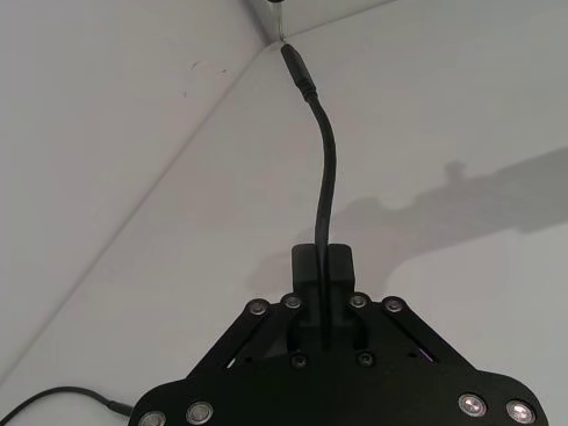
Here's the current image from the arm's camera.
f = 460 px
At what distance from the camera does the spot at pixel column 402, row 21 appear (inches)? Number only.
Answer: 25.6
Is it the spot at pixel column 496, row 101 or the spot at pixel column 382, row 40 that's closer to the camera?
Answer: spot at pixel column 496, row 101
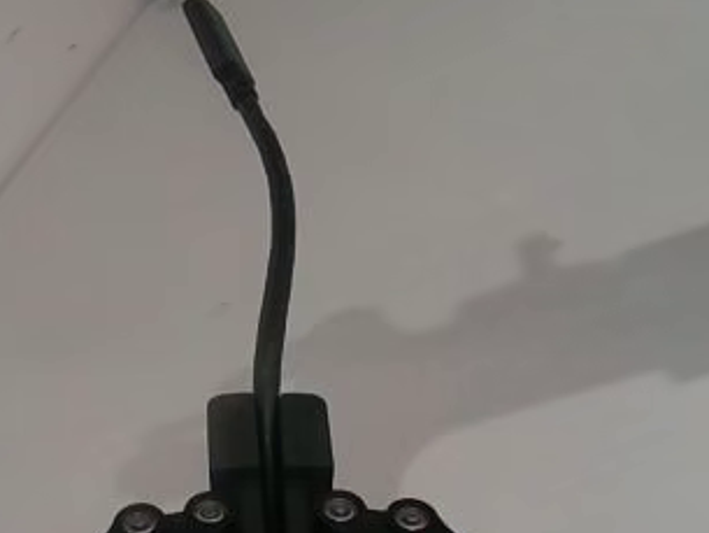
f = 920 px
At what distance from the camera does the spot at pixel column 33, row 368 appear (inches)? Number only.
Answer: 19.3
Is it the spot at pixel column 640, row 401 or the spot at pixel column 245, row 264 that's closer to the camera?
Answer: spot at pixel column 640, row 401
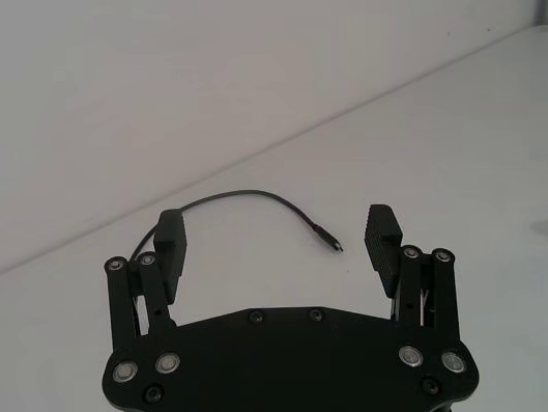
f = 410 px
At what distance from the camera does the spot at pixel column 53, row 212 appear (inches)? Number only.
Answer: 17.5
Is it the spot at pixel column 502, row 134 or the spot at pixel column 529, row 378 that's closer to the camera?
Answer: spot at pixel column 529, row 378
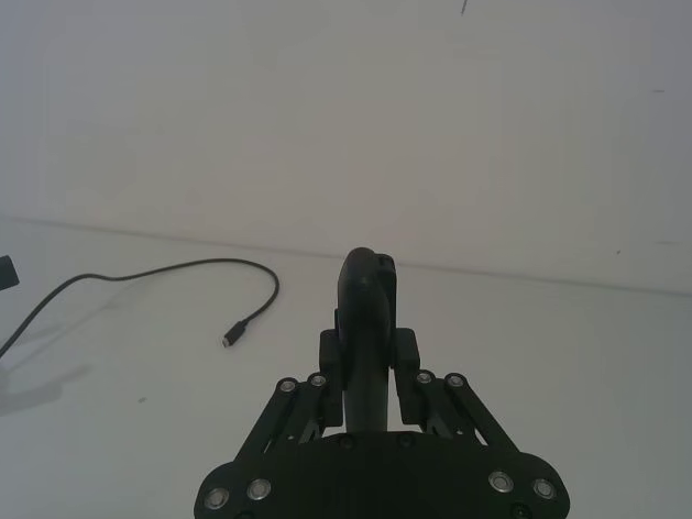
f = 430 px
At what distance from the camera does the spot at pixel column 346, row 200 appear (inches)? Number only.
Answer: 23.4
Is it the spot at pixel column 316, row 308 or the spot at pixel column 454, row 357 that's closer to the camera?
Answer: spot at pixel column 454, row 357
